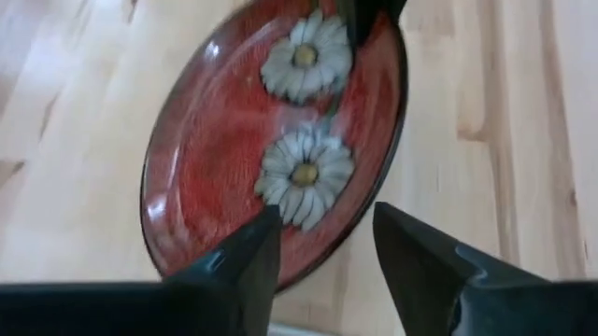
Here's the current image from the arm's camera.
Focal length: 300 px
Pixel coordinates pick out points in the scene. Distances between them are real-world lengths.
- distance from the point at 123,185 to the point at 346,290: 205 mm
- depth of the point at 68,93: 289 mm
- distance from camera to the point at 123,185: 261 mm
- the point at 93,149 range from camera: 271 mm
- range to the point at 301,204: 169 mm
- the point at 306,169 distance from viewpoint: 176 mm
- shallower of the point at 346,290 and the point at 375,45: the point at 375,45
